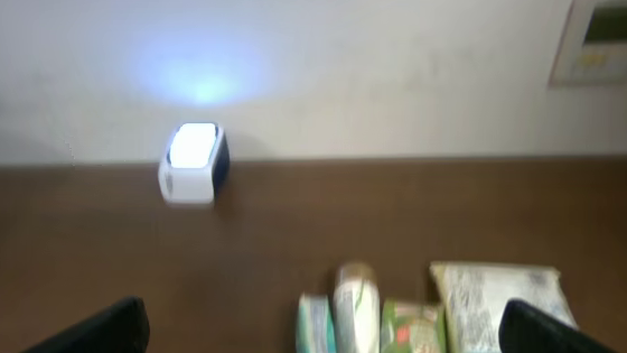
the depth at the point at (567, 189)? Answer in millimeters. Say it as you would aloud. five hundred sixty-nine millimetres
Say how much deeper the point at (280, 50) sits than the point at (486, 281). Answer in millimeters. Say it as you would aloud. two hundred twenty-seven millimetres
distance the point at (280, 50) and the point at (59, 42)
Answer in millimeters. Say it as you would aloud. three hundred seventy-four millimetres
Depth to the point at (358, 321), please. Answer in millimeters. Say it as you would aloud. three hundred thirty-six millimetres
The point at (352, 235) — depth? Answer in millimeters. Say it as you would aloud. five hundred ten millimetres
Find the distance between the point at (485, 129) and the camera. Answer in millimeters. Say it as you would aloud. six hundred forty-two millimetres
